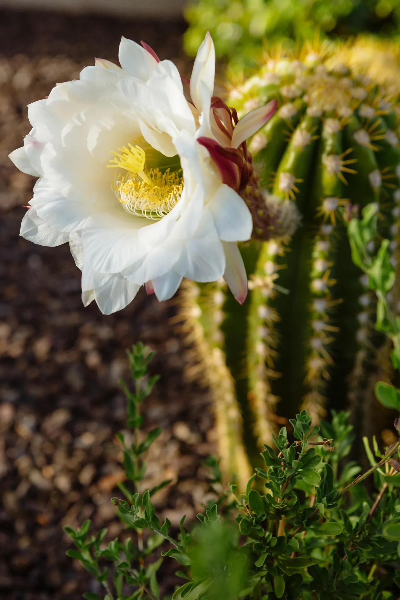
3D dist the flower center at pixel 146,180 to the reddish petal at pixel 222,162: 5.8 cm
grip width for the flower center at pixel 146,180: 4.3 cm
